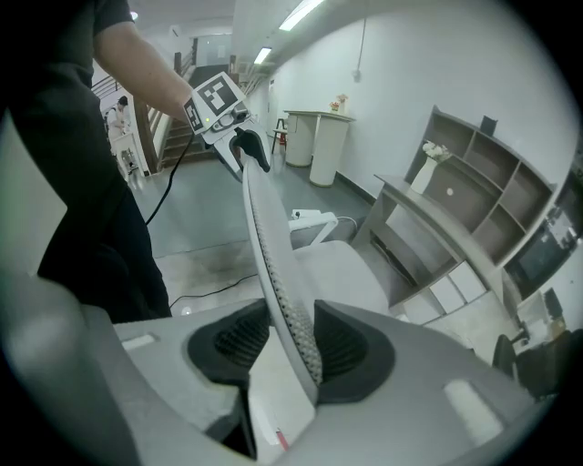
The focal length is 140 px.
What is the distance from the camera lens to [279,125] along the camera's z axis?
7.039 ft

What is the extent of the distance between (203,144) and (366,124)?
1.674 metres

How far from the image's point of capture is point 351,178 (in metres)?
1.573

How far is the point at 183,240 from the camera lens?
2.661ft

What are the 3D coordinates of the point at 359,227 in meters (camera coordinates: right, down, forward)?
(0.631, -0.052, 1.208)

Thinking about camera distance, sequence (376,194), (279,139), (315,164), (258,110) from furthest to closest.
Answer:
(258,110), (279,139), (315,164), (376,194)

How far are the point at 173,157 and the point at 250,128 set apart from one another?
267.5cm

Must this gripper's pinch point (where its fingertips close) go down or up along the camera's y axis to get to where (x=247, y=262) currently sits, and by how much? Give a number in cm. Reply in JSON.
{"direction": "down", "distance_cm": 18.0}

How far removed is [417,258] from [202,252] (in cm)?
158.5

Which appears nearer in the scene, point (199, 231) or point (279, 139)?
point (199, 231)

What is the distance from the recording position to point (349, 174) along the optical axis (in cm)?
158.3

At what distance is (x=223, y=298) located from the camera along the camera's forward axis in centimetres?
87.6

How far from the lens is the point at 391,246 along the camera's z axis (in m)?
0.984

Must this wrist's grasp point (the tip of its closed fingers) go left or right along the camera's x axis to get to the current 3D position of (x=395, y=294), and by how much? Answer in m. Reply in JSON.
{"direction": "right", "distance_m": 0.904}

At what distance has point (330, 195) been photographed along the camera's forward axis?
1.402 metres

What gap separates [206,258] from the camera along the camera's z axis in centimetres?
85.1

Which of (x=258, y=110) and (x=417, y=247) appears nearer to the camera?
(x=417, y=247)

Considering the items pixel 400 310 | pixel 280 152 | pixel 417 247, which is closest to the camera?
pixel 400 310

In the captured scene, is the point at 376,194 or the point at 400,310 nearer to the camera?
the point at 400,310

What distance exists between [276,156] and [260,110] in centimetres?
343.3

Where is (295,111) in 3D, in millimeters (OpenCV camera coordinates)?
(45, -1480, 1352)

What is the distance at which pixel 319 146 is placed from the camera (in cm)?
130.1

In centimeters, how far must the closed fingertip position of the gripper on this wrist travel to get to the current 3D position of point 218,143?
27.6

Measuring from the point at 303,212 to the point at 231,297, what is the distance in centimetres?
82.9

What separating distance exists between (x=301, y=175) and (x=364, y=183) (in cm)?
79.4

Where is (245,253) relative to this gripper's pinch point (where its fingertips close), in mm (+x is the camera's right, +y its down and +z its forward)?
(-323, 95, 836)

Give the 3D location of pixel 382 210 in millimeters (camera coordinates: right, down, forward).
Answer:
(728, -178, 985)
